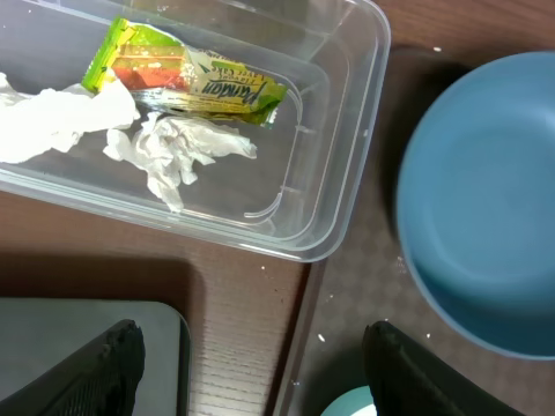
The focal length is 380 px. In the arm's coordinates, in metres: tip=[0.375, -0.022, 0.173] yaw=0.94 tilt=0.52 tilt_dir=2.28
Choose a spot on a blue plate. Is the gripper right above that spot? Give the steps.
Blue plate: at (508, 195)
Spot straight below the gripper: (219, 266)
Error right in the image ≈ 0.229 m
Error up in the image ≈ 0.054 m
Image right, in the arm's axes = (cos(yaw), sin(yaw)) = (cos(0.94), sin(0.94)) = (0.590, 0.808)
Image up, in the arm's axes = (-sin(yaw), cos(yaw)) = (-0.808, 0.590)
Move = error right · image right + error up · image up = 0.229 · (0.590, 0.808) + 0.054 · (-0.808, 0.590) = (0.091, 0.217) m
New position = tip + move = (0.375, -0.022) + (0.091, 0.217) = (0.466, 0.195) m
Length of the move = √(0.091² + 0.217²) = 0.235 m
Lined up (within 0.02 m)? 0.235 ≥ 0.02, so no
